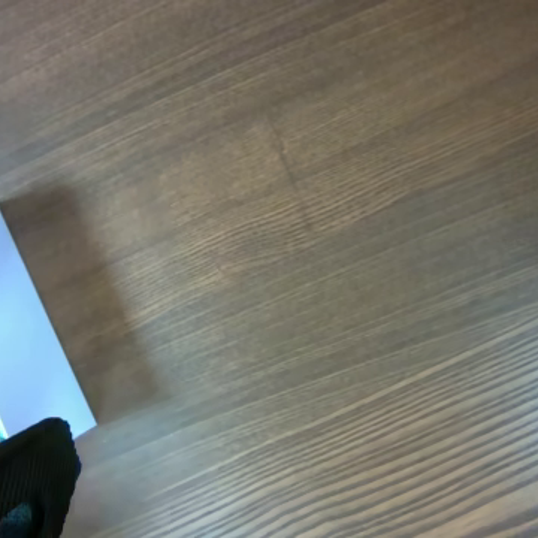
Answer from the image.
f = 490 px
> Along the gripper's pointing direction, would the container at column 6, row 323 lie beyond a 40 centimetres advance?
no
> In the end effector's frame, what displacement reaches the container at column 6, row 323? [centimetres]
20.3 to the left, 9.6 down, 20.3 forward
